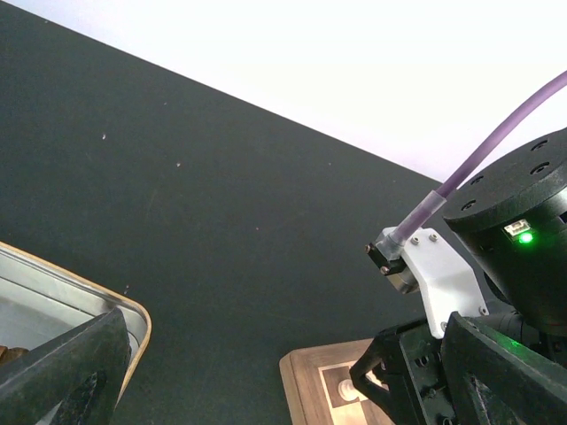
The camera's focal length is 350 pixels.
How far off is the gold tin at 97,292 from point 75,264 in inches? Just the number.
2.7
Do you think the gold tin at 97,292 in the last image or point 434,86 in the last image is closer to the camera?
gold tin at 97,292 in the last image
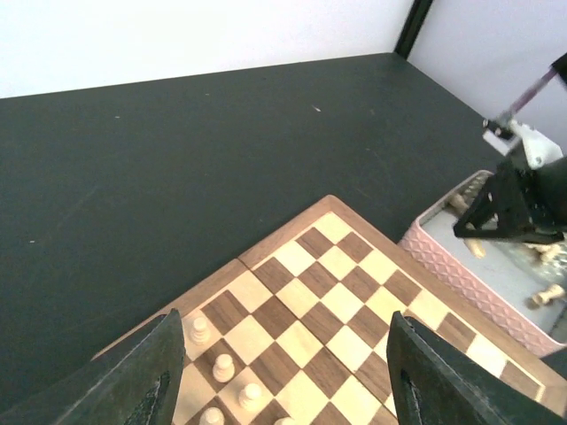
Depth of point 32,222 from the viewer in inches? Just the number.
13.6
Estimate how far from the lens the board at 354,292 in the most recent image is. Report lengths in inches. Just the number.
12.9
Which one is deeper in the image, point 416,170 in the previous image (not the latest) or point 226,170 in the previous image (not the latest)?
point 416,170 in the previous image (not the latest)
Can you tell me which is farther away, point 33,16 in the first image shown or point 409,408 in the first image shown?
point 33,16 in the first image shown
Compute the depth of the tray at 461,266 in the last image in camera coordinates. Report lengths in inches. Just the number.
13.3
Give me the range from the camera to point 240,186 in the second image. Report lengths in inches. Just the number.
16.7
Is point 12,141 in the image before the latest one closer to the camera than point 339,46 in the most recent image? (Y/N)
Y
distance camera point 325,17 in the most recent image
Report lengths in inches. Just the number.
25.6
